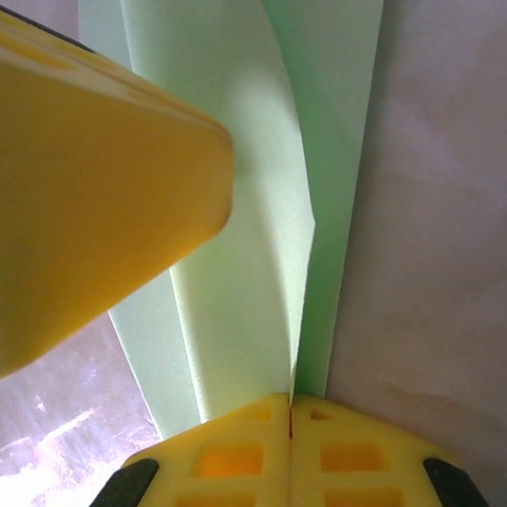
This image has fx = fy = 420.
Q1. How far to the side of the end effector does the green paper seen at (x=326, y=39) lie?
A1. For the green paper seen at (x=326, y=39): 7 millimetres right.

Q2. Would a 24 millimetres advance of the TCP along its approach vector fall short of the green paper seen at (x=326, y=39)? (Y/N)
A2. N

Q3. To aim straight at the green paper seen at (x=326, y=39), how far up or down in the tool frame should the gripper travel?
A3. 75 millimetres up relative to the gripper axis.

